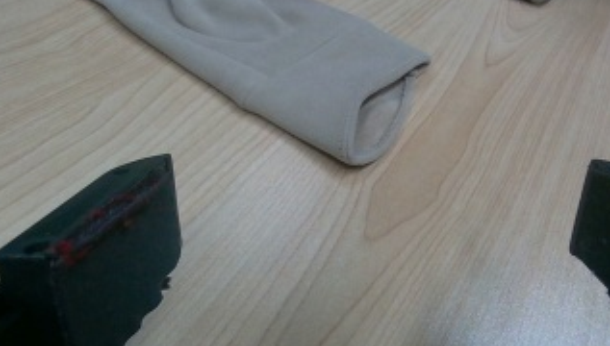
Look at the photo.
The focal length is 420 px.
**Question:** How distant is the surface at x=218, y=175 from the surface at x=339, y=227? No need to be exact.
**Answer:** approx. 0.05 m

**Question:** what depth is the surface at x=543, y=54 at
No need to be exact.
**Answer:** approx. 0.22 m

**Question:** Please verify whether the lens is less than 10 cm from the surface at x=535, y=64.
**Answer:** no

